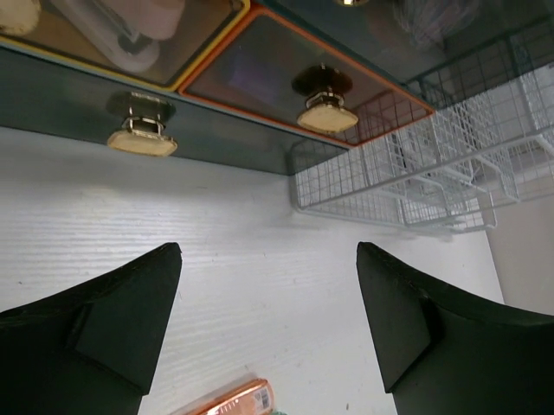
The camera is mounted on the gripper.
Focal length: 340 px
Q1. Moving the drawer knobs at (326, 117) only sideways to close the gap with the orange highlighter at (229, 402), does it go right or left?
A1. left

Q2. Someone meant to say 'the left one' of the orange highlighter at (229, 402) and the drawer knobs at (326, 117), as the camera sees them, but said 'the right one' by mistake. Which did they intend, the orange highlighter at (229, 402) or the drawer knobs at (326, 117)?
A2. the orange highlighter

